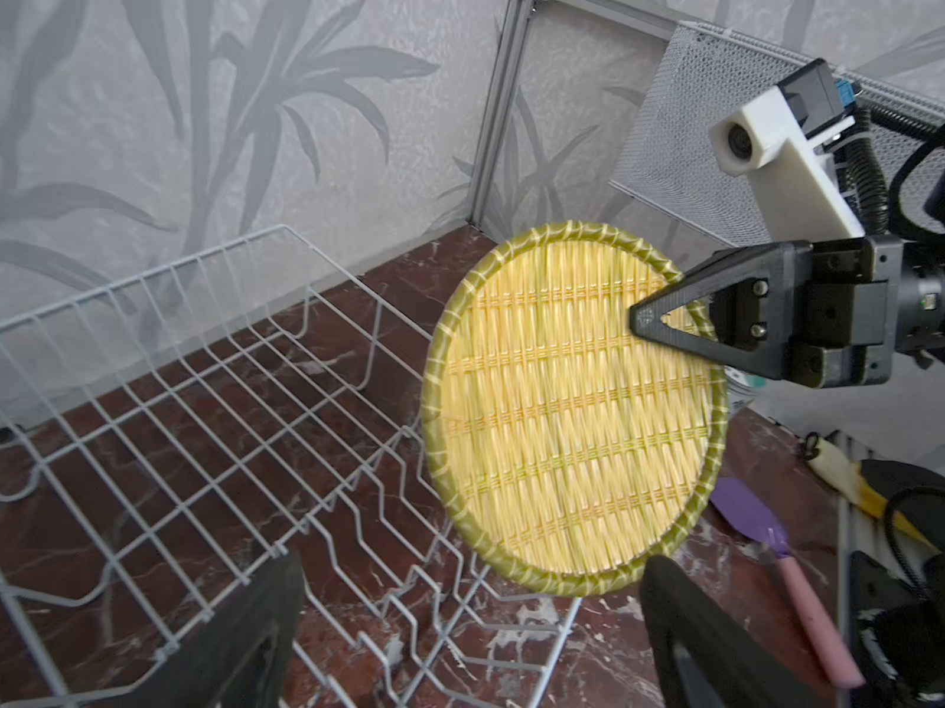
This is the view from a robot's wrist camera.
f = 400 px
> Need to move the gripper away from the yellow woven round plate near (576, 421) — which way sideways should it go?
left
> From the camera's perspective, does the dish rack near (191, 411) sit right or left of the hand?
left
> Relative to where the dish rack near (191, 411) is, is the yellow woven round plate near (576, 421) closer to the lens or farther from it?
closer
